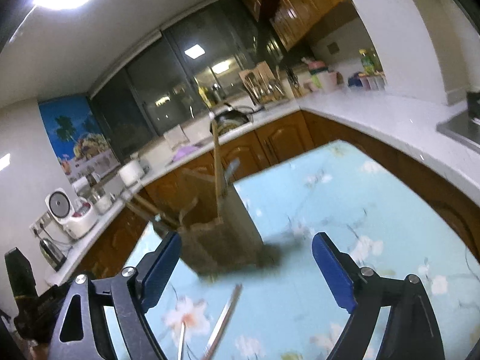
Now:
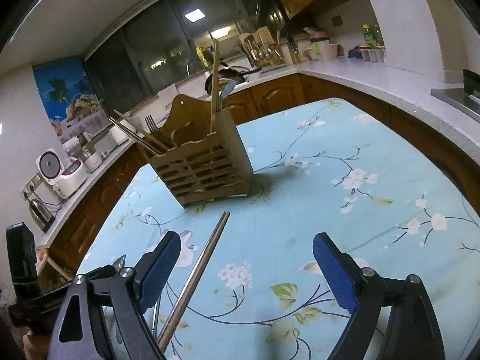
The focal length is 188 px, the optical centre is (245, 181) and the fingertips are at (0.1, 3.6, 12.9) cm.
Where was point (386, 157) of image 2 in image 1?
[394, 219]
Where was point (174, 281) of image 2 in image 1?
[194, 346]
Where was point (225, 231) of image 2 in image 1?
[238, 304]
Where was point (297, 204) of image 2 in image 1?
[305, 279]
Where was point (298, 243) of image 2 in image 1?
[305, 318]
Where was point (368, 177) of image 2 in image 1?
[374, 245]
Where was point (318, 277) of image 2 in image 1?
[322, 349]
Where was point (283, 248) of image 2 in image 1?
[291, 324]
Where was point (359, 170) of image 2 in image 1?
[365, 238]
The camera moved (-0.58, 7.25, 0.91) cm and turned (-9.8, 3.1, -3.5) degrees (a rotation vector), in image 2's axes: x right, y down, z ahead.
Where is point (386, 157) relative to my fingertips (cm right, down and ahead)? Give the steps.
In image 1: (394, 219)
Lens distortion: too large to triangulate
Depth by eye ≈ 23.9 cm
Right of the camera ≈ 22.9 cm
Down from the camera ≈ -3.9 cm
Offset = (right, down, depth) - fingertips = (22.9, -3.9, 23.9) - (0.1, 3.6, 12.9) = (22.8, -7.5, 11.0) cm
Would the fingertips close on that exact spot? no
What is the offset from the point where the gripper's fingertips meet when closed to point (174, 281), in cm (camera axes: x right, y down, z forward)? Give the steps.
In image 1: (194, 346)
Lens distortion: too large to triangulate
Depth by eye ≈ 21.7 cm
Right of the camera ≈ -9.8 cm
Down from the camera ≈ 13.8 cm
Offset = (right, down, depth) - fingertips = (-9.8, 13.8, 21.7) - (0.1, 3.6, 12.9) = (-9.9, 10.2, 8.8) cm
Would the fingertips close on that exact spot? no
